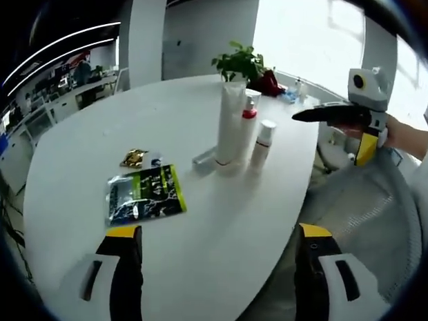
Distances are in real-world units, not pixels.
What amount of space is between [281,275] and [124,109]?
80.0cm

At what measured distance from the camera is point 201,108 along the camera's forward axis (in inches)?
23.01

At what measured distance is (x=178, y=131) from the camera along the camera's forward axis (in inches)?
17.11

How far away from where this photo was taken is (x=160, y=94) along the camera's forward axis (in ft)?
2.436

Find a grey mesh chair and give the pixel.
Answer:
[368, 202]

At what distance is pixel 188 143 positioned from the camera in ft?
1.270

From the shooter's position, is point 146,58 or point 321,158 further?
point 146,58

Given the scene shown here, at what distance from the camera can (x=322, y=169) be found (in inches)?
49.28

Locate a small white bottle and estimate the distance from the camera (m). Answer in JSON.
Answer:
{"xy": [261, 143], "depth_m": 0.261}

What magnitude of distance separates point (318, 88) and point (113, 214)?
249.9 centimetres

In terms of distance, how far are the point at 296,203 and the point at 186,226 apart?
222 mm

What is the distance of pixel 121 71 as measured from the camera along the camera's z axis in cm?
119.1

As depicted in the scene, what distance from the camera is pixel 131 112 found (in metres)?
0.541

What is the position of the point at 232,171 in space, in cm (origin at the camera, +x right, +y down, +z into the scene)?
(4.2, 2.4, 32.1)

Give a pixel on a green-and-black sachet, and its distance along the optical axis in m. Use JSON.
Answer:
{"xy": [143, 194], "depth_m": 0.252}

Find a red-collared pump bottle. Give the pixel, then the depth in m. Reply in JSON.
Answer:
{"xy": [248, 128], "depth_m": 0.274}

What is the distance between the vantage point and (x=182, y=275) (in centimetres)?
15.6

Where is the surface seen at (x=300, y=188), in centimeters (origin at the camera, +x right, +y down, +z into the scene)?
(19.9, 6.5, 29.1)

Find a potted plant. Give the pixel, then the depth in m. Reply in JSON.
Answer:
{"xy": [241, 64], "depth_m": 0.786}

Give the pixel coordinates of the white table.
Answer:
(85, 133)

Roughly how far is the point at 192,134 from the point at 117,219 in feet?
0.995

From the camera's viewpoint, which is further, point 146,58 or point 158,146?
point 146,58

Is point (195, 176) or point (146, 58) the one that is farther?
point (146, 58)
